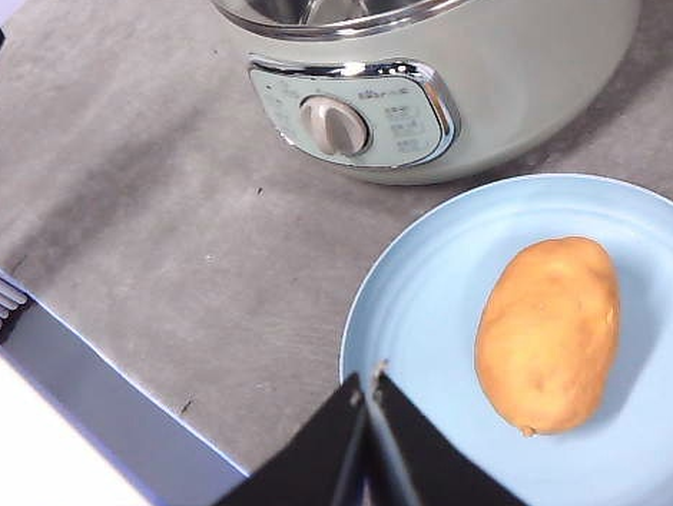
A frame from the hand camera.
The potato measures 6.1 cm across.
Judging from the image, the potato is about 8.7 cm long.
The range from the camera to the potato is 27.6 cm.
